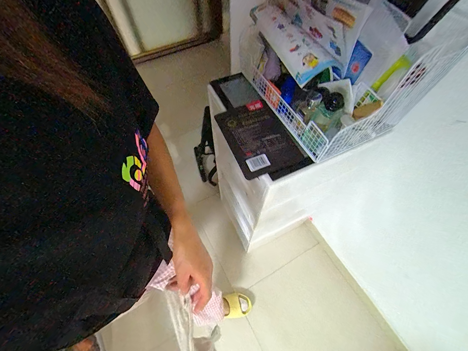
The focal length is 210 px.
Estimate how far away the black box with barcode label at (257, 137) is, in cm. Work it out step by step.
Edges: (245, 105), (282, 176)
Actual span: about 20.9 cm
Apparent span = sqrt((282 - 245)^2 + (176 - 105)^2) = 80 px
Distance = focal length * actual span / apparent span = 210 * 20.9 / 80 = 54.9 cm
